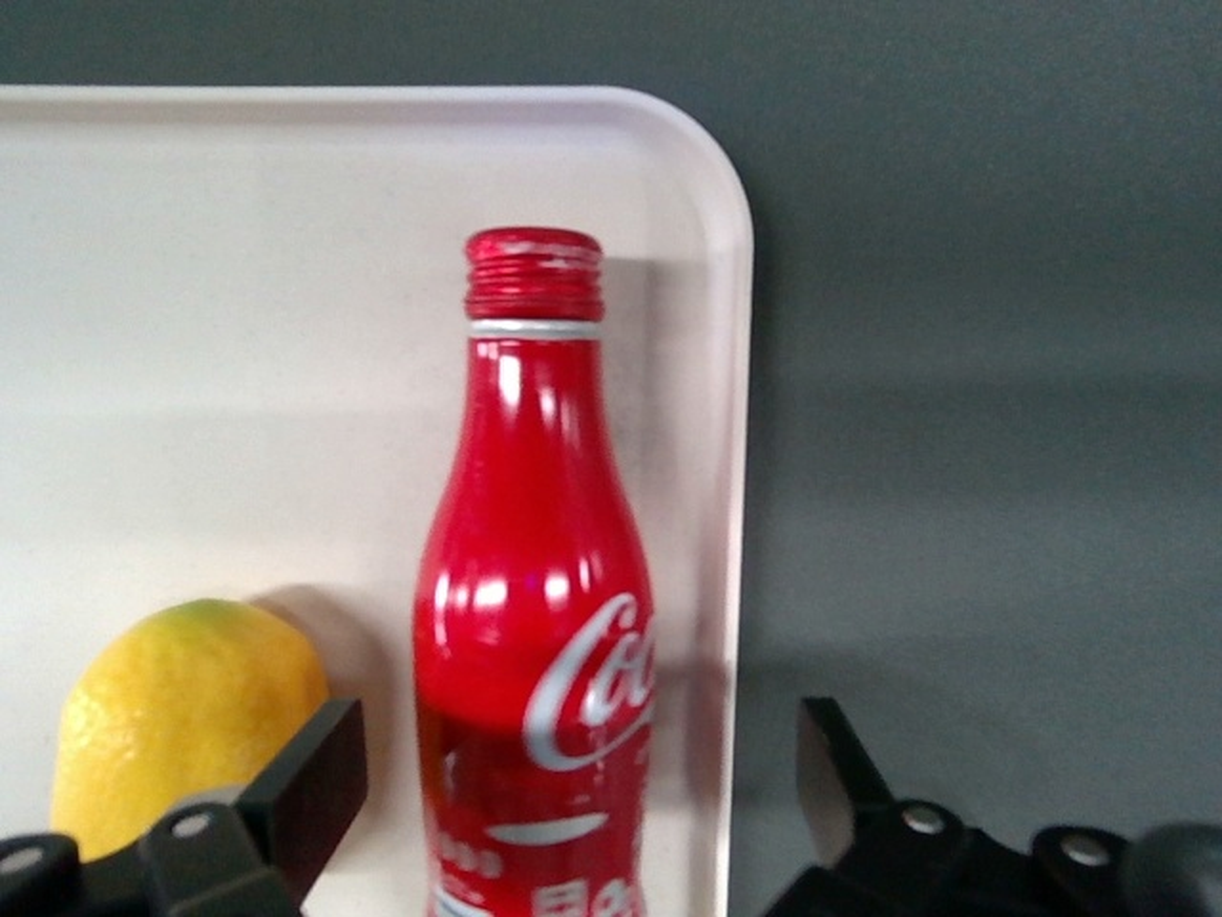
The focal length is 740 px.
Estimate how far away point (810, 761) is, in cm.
12.8
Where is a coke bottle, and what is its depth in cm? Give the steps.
Location: (531, 635)
Endpoints: (421, 572), (646, 572)
Span in pixels = 646 - 421 = 225 px
Real span ≈ 4.5 cm
Distance = focal length * real span / span in pixels = 740 * 4.5 / 225 = 14.8 cm
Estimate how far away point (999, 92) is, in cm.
17.2
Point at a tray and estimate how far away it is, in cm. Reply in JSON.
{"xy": [235, 329], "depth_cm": 18.4}
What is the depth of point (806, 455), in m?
0.18
